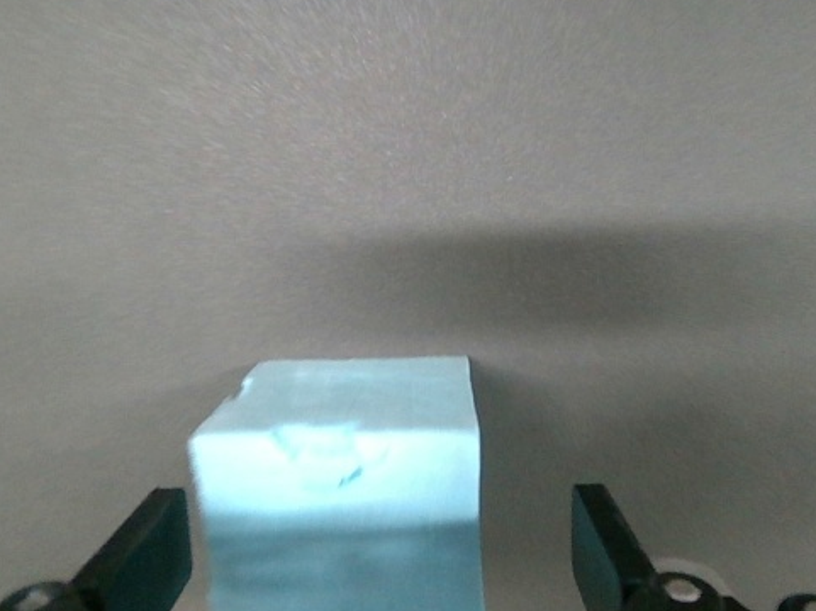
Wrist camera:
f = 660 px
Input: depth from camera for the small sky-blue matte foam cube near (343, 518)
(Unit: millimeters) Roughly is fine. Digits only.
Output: 132
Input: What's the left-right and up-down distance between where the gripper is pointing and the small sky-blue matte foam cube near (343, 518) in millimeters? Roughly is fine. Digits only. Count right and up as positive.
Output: [-6, +17]
